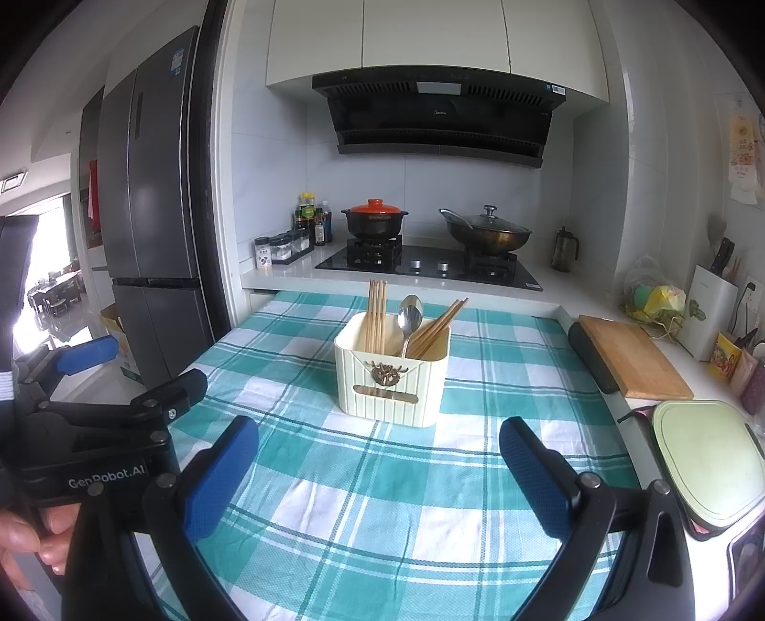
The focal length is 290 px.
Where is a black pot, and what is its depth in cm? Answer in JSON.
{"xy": [362, 225], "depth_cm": 102.1}
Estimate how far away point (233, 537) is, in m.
0.256
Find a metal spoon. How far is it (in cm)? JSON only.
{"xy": [410, 309], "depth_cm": 47.5}
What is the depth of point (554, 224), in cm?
112.1
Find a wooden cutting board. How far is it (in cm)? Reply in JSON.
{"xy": [612, 341], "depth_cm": 50.7}
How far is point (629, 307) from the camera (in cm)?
67.7
